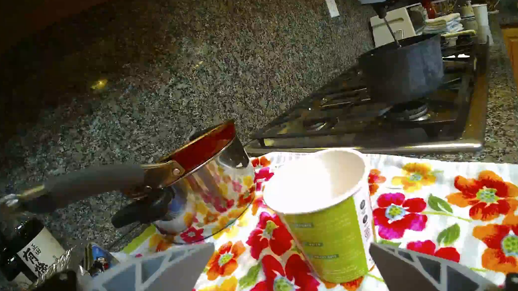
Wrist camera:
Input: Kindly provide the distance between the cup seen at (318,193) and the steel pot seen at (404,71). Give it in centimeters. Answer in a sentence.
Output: The steel pot seen at (404,71) lies at a distance from the cup seen at (318,193) of about 30 cm.
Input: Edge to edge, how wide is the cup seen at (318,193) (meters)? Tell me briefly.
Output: Edge to edge, the cup seen at (318,193) spans 0.07 m.
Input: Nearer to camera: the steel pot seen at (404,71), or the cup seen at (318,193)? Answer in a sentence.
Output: Between the steel pot seen at (404,71) and the cup seen at (318,193), the one more in the foreground is the cup.
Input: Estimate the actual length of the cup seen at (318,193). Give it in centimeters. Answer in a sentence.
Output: End to end, the cup seen at (318,193) spans about 11 cm.
